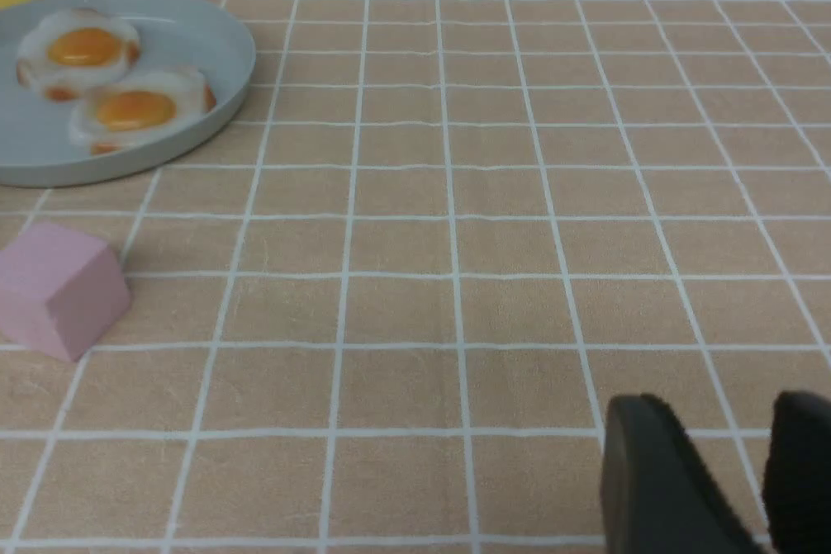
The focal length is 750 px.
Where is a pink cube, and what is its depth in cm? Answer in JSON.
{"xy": [52, 286], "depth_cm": 26.6}
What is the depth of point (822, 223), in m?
0.353
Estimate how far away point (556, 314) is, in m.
0.307
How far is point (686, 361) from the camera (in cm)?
29.1
